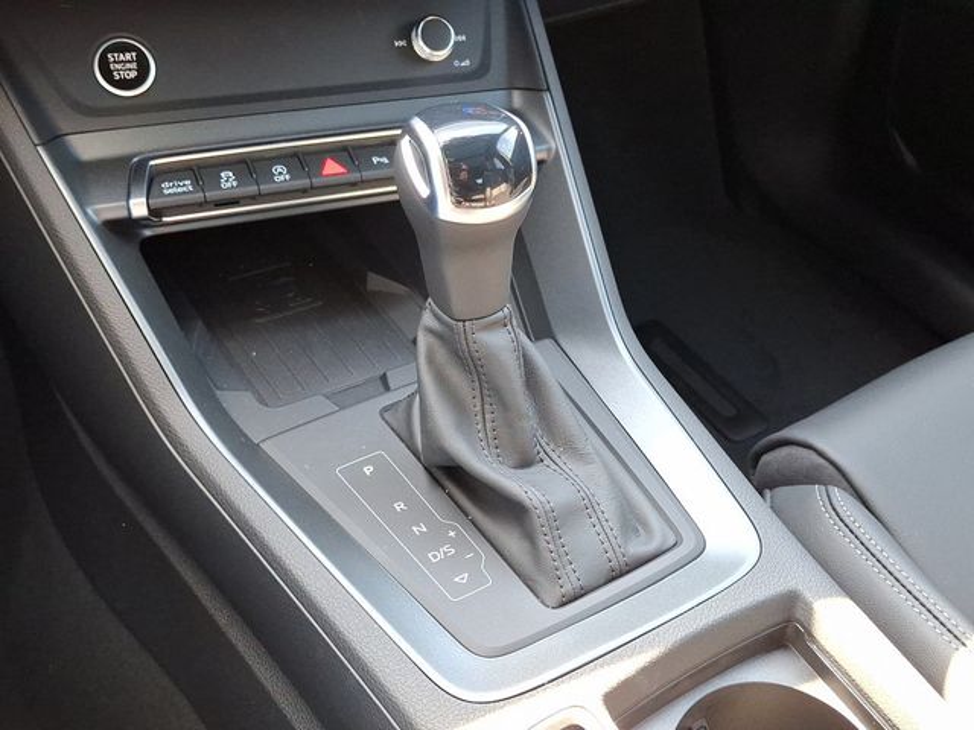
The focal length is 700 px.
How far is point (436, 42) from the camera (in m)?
0.506
